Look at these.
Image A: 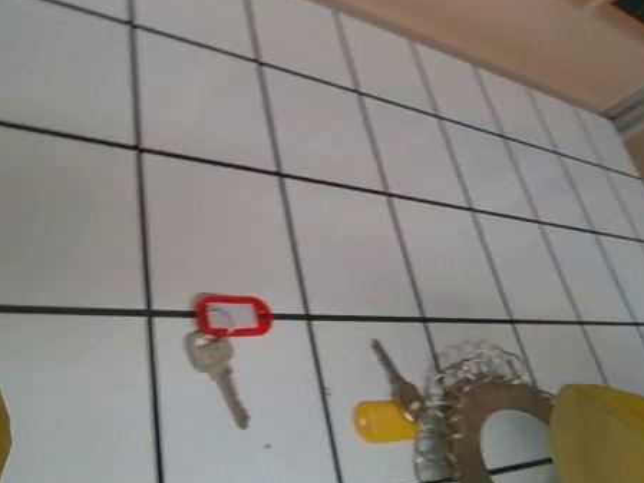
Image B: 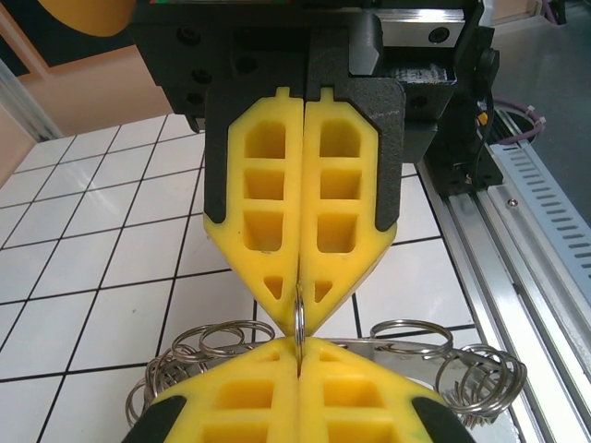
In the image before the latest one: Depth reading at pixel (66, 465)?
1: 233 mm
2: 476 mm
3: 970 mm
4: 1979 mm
1
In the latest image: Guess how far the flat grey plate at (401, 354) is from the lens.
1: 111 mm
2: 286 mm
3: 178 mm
2
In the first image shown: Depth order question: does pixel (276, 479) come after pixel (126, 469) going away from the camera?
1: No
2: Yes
2
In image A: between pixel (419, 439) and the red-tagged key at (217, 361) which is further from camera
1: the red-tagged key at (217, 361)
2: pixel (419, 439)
2
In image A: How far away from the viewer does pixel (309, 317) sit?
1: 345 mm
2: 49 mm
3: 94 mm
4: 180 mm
1
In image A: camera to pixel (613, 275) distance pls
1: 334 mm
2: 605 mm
2
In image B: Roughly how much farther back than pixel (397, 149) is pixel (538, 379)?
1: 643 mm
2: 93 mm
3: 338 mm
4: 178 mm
4
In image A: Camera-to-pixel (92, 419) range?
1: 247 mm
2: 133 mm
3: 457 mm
1
